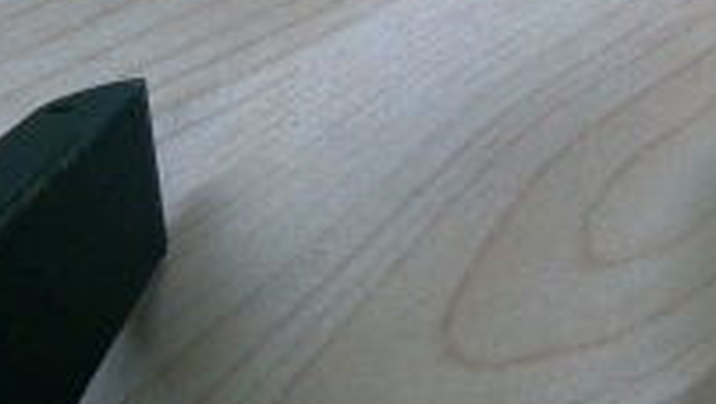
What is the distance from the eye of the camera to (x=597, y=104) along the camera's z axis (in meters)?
0.091

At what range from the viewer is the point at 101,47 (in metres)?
0.098

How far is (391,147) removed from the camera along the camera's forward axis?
0.091 m

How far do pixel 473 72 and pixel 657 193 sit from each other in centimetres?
2.6

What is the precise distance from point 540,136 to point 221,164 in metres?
0.038

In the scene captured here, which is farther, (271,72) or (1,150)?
(271,72)

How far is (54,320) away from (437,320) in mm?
38

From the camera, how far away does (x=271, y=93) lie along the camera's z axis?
0.310ft

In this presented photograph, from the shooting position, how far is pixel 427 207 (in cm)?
8.9

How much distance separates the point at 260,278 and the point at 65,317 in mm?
24

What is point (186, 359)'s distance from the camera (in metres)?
0.085

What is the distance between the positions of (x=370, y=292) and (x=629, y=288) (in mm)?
28

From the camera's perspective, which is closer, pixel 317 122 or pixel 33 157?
pixel 33 157

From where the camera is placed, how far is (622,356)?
0.269 ft

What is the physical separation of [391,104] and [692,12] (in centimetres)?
4.1

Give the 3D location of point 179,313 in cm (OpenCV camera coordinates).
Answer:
(-1.9, 1.2, 8.7)

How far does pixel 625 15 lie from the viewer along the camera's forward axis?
0.095 m

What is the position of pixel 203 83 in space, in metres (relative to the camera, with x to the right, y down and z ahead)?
(-0.019, -0.015, 0.096)

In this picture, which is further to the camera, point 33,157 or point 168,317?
point 168,317

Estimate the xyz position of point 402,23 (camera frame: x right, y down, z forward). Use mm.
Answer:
(6, -23, 97)

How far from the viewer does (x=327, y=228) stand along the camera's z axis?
8.9cm
